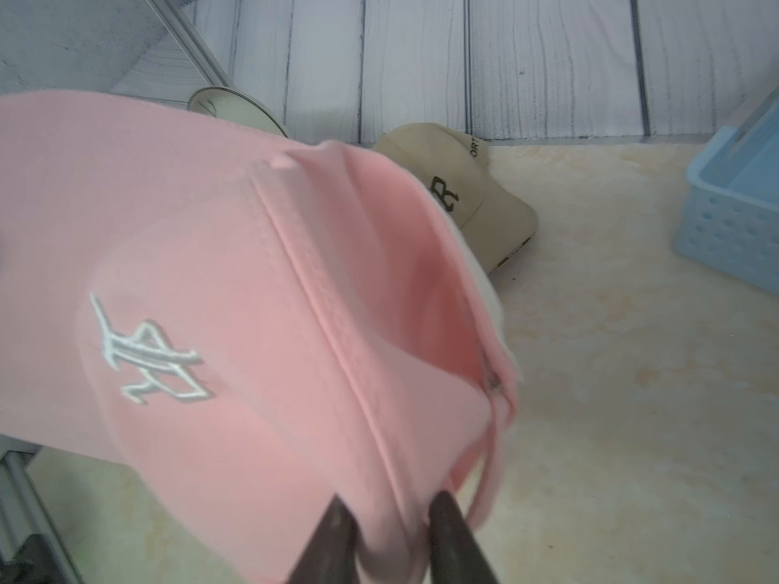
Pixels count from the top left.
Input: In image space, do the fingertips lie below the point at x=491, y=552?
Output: no
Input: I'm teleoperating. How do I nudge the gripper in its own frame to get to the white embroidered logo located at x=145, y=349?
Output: 9.1 cm to the left, 2.3 cm up, 3.7 cm forward
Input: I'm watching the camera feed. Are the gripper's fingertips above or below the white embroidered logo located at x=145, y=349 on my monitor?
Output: below
